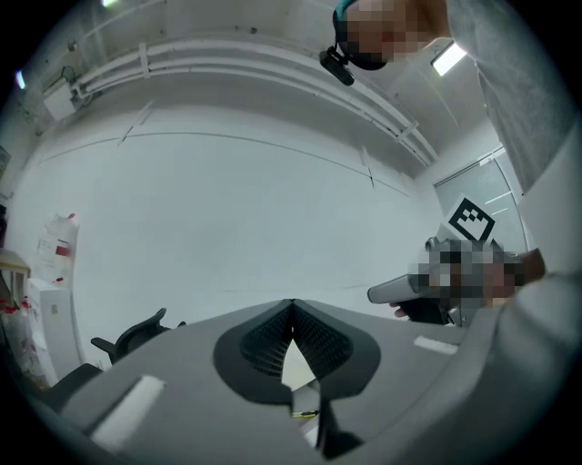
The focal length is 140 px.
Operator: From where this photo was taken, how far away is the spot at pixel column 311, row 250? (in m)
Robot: It's about 0.892 m away.
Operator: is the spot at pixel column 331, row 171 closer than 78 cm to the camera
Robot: Nope.
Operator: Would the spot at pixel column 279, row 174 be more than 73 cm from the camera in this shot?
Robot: Yep.
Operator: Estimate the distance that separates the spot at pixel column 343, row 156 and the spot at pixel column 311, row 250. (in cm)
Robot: Looks like 112.6 cm.
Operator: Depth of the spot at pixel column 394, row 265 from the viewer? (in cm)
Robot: Roughly 113.8 cm.
